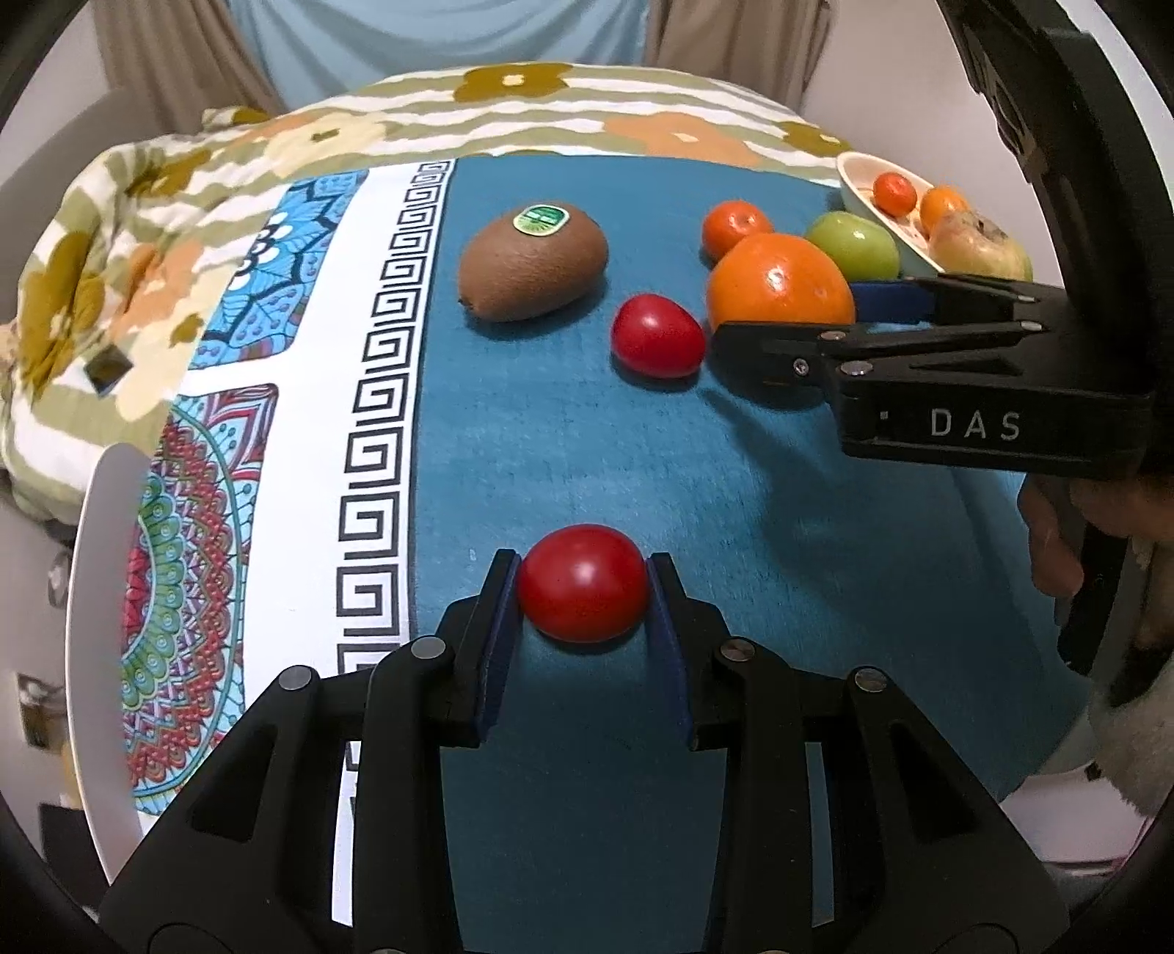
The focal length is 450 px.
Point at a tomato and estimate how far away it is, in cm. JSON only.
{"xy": [585, 577], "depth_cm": 10.2}
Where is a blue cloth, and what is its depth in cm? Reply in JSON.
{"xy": [585, 816], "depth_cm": 9.6}
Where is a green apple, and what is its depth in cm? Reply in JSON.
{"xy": [862, 246], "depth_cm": 16.5}
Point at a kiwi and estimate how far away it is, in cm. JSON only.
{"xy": [511, 273], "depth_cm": 15.4}
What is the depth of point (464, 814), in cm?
9.3
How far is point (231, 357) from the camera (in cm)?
16.2
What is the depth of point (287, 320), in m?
0.174
